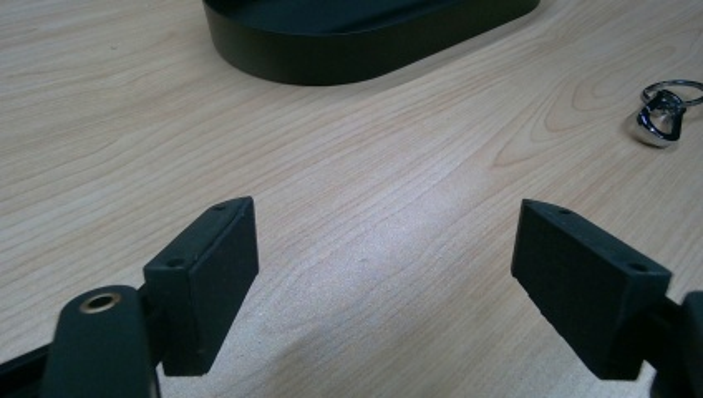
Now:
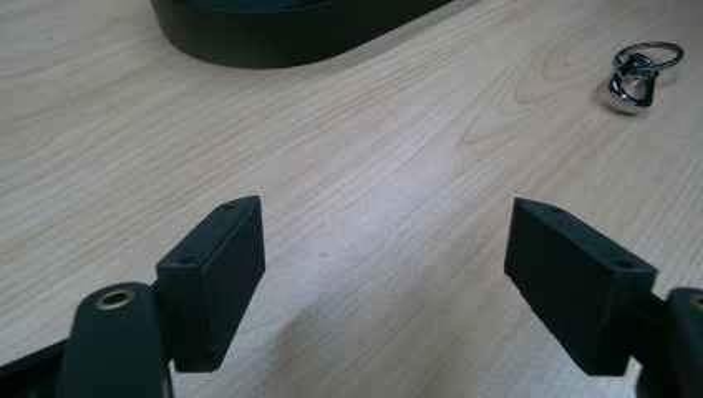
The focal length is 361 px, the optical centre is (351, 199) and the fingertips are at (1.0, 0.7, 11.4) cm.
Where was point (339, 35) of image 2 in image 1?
[380, 58]
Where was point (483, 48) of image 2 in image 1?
[515, 78]
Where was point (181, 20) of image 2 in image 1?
[232, 37]
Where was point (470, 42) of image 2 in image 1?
[502, 71]
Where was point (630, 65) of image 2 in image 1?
[658, 101]
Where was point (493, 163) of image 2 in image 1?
[525, 185]
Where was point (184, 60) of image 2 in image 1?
[235, 74]
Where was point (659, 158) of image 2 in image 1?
[687, 190]
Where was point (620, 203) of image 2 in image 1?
[649, 230]
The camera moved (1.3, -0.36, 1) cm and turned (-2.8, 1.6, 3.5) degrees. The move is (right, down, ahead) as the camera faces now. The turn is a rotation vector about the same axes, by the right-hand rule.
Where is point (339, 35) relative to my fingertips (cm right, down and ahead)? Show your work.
In image 1: (380, 58)
Lens distortion: small
Without the rotation = (380, 58) rotated by (2.8, -1.6, -3.5) degrees = (361, 36)
Parallax in x = 361 − 339 = 22 px
Pixels from centre = 361 − 351 = 10 px
Depth = (focal length × move right − pixels from centre × move ahead) / parallax = (361 × 1.3 − 10 × 1) / 22 = (469.3 − 10) / 22 = 459.3 / 22 = 20.9 cm
Right of the camera = (x − centre x) × depth / focal length = (339 − 351) × 20.9 / 361 = -0.7 cm
Down from the camera = (y − centre y) × depth / focal length = (35 − 199) × 20.9 / 361 = -9.5 cm
Offset = (right, down, depth) − fingertips = (-0.7, -9.5, 20.9) − (1.0, 0.7, 11.4) = (-1.7, -10.2, 9.5) cm
Between the fingers? no
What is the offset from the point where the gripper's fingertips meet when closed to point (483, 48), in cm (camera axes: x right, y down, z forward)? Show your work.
In image 1: (515, 78)
Lens distortion: small
Without the rotation = (515, 78) rotated by (2.8, -1.6, -3.5) degrees = (498, 50)
Parallax in x = 498 − 483 = 15 px
Pixels from centre = 498 − 351 = 147 px
Depth = (focal length × move right − pixels from centre × move ahead) / parallax = (361 × 1.3 − 147 × 1) / 15 = (469.3 − 147) / 15 = 322.3 / 15 = 21.5 cm
Right of the camera = (x − centre x) × depth / focal length = (483 − 351) × 21.5 / 361 = 7.9 cm
Down from the camera = (y − centre y) × depth / focal length = (48 − 199) × 21.5 / 361 = -9.0 cm
Offset = (right, down, depth) − fingertips = (7.9, -9.0, 21.5) − (1.0, 0.7, 11.4) = (6.9, -9.7, 10.1) cm
Between the fingers? no
